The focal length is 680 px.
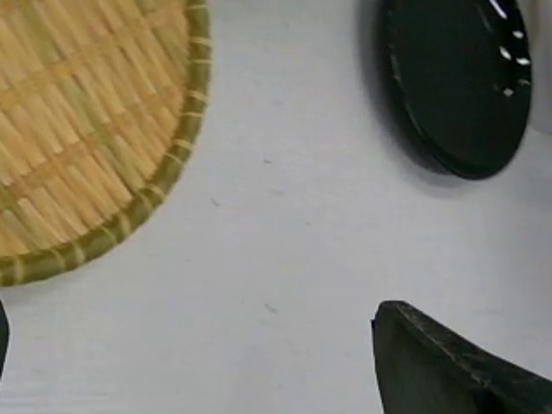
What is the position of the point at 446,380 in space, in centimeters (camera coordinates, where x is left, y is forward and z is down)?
(-2.6, 10.5, 2.7)

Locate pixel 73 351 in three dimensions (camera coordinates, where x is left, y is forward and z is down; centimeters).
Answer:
(7.5, 24.2, 5.3)

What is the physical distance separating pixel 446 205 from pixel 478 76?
0.085 metres

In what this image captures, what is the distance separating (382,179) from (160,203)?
0.159 m

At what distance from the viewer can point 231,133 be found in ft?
0.994

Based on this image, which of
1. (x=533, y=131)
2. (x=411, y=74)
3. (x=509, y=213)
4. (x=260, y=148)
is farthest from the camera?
(x=533, y=131)

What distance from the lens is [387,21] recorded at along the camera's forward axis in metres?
0.363

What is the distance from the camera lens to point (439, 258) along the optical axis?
404 millimetres

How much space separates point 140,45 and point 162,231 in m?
0.074

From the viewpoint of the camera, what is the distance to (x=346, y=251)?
34.9 centimetres

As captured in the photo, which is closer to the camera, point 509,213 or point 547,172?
point 509,213

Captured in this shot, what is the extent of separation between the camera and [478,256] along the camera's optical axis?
0.433 metres

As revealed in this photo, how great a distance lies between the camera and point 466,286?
42.2 centimetres

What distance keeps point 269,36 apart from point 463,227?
7.08 inches

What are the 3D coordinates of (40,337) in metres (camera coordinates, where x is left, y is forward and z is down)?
(0.085, 0.234, 0.047)

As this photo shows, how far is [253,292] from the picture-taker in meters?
0.305

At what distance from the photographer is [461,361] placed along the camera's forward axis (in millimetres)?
105

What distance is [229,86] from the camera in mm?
304

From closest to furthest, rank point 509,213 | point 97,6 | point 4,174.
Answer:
point 4,174 < point 97,6 < point 509,213

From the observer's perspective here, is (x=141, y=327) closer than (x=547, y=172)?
Yes

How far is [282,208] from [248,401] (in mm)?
90

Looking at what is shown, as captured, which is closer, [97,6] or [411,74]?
[97,6]

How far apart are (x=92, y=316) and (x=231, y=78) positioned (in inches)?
4.90
